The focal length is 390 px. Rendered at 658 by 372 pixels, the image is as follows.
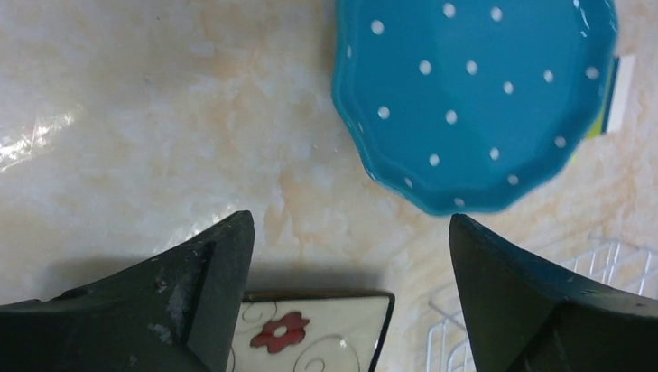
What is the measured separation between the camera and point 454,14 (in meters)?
0.225

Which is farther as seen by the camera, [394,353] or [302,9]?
[394,353]

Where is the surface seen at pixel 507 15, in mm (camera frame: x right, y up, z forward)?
(112, 106, 234)

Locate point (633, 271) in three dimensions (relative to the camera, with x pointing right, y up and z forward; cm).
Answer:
(42.4, -11.9, 52.1)

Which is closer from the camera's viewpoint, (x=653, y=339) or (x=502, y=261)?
(x=653, y=339)

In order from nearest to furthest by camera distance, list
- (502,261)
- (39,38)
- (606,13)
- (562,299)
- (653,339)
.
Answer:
(653,339), (562,299), (502,261), (39,38), (606,13)

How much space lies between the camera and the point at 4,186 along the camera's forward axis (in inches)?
7.07

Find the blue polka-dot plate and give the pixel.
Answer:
(474,79)

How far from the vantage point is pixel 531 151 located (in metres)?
0.263

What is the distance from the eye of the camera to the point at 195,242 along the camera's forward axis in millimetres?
110

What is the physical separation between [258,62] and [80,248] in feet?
0.430

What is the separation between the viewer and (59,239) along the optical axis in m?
0.197

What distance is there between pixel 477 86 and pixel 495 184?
6.8 cm

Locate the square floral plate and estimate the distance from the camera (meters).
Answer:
(321, 340), 0.282 meters

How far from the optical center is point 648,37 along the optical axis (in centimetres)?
35.3

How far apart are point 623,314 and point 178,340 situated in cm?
8.5

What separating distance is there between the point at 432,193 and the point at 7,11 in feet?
0.751

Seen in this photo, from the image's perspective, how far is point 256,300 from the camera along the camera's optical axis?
0.775 feet

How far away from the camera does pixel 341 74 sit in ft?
0.681
